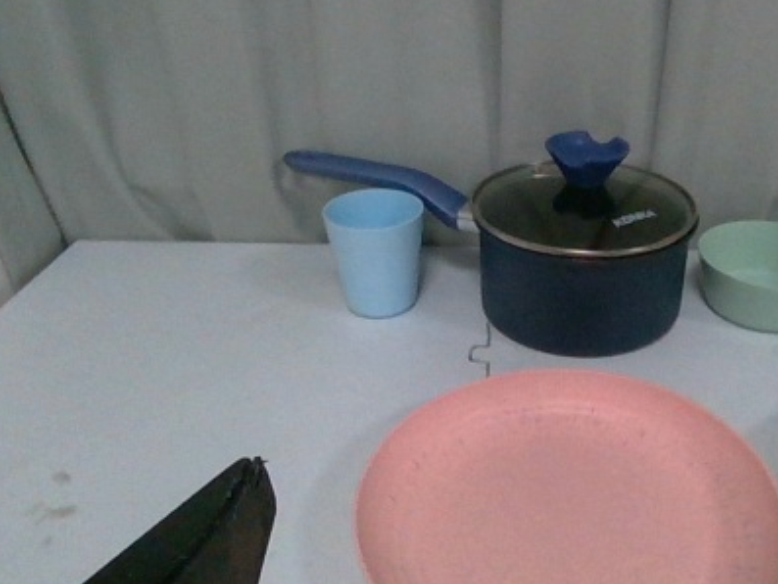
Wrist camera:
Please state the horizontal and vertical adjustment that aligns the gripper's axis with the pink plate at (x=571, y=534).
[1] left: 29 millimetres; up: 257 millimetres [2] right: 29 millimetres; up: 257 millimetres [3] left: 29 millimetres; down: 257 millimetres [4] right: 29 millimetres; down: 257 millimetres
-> [4] right: 29 millimetres; down: 257 millimetres
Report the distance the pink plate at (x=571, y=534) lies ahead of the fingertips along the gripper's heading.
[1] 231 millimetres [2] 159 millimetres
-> [1] 231 millimetres
